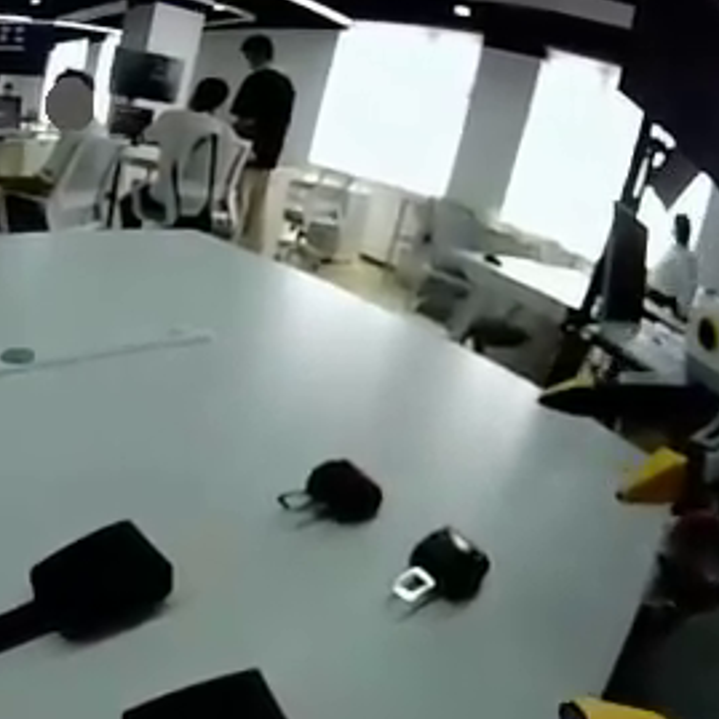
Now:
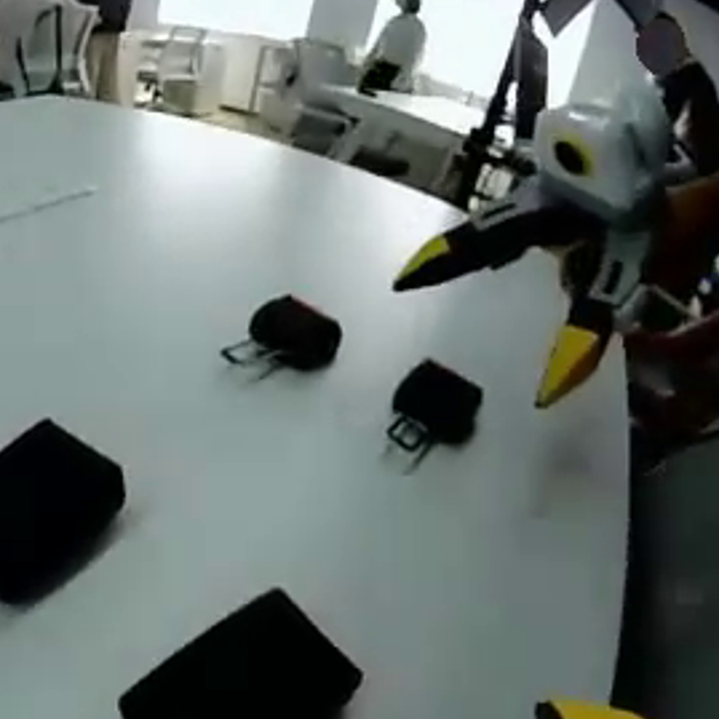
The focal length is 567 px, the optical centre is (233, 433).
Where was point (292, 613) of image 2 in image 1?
[260, 687]
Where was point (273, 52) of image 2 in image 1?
[414, 206]
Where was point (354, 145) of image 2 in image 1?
[473, 313]
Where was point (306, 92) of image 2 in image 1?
[436, 254]
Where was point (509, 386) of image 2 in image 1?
[519, 560]
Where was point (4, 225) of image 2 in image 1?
[129, 355]
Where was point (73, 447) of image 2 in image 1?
[141, 544]
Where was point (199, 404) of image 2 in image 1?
[249, 534]
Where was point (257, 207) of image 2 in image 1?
[355, 375]
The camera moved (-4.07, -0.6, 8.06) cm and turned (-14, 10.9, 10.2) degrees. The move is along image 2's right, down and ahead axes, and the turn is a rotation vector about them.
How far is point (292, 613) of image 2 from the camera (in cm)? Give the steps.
Same point in image 1: (260, 687)
Lens distortion: too large to triangulate
Depth: about 19.1 cm
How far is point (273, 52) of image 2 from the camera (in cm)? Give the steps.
Same point in image 1: (414, 206)
Lens distortion: too large to triangulate
Depth: about 378.5 cm
